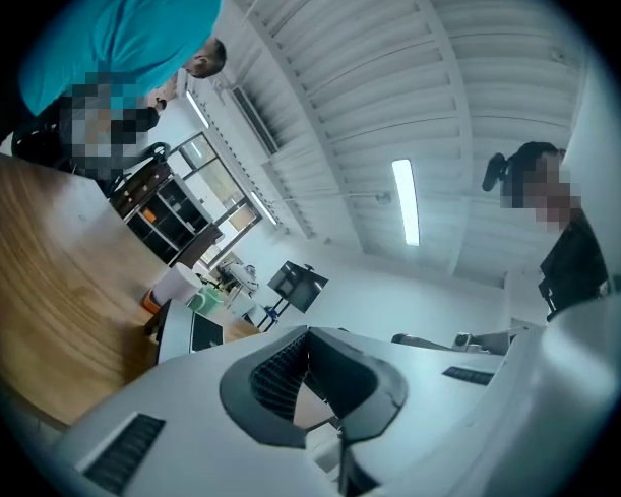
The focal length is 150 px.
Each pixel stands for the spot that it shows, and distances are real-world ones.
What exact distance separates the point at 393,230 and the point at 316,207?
174.0 centimetres

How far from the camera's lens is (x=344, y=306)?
2.58 metres

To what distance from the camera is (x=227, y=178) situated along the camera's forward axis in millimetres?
4326

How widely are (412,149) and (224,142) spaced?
4831mm

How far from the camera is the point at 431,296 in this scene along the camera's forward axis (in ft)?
6.46

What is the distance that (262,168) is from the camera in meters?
3.21

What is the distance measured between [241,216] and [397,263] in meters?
4.72

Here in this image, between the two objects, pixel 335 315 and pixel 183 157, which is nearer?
pixel 335 315

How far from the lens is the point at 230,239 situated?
15.367 ft

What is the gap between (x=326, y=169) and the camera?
2139 millimetres

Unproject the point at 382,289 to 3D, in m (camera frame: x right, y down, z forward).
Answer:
(1.249, 0.714, 2.467)

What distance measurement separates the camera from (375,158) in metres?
1.73

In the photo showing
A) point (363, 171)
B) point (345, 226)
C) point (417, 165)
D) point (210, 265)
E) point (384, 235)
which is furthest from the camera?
point (210, 265)

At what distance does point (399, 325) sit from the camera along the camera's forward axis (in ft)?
6.37

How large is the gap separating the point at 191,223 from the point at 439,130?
3247 millimetres

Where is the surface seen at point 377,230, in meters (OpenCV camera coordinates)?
(1.244, -0.338, 2.688)

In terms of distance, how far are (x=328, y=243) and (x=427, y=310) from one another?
2.65 m

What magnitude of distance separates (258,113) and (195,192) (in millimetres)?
3024

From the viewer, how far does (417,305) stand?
78.70 inches

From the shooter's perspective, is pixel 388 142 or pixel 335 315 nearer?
pixel 388 142

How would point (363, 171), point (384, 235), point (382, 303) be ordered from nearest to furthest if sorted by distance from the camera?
point (363, 171) < point (382, 303) < point (384, 235)

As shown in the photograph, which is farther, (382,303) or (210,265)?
(210,265)

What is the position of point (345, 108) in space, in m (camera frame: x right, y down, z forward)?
(0.415, -1.730, 1.456)
